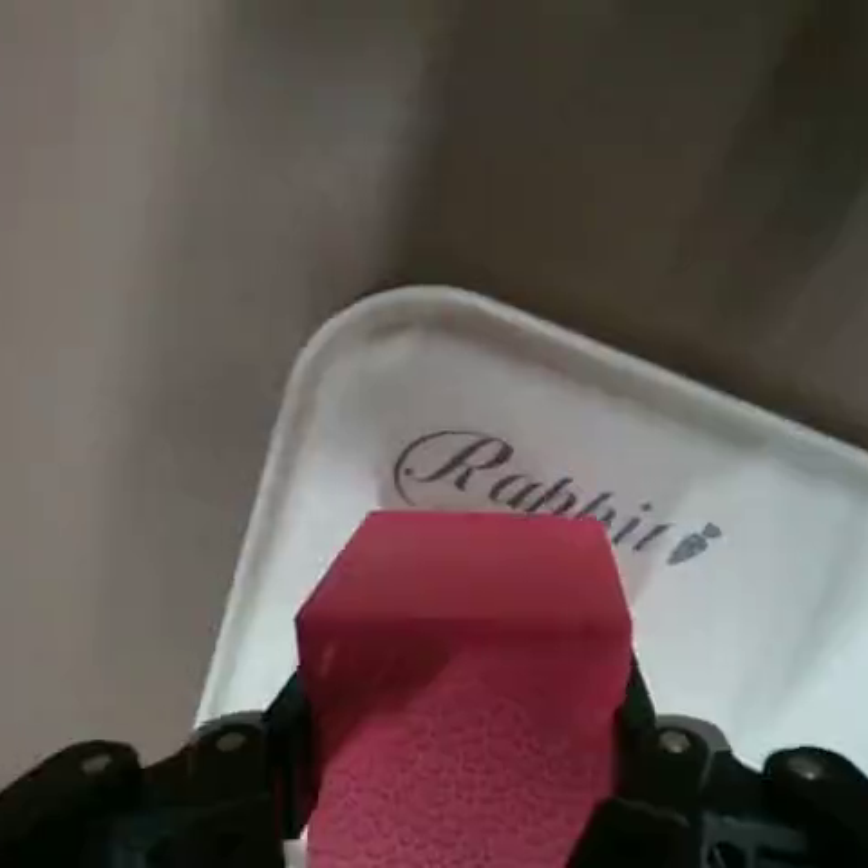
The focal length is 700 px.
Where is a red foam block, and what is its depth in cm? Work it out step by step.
Location: (463, 641)
Edge pixels: (308, 689), (624, 689)
Apparent span = 624 - 308 = 316 px
Physical span ≈ 5.6 cm
Distance = focal length × physical span / apparent span = 700 × 5.6 / 316 = 12.4 cm
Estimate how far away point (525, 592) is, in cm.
13.8
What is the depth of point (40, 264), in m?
0.156
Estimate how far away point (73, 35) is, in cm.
13.5
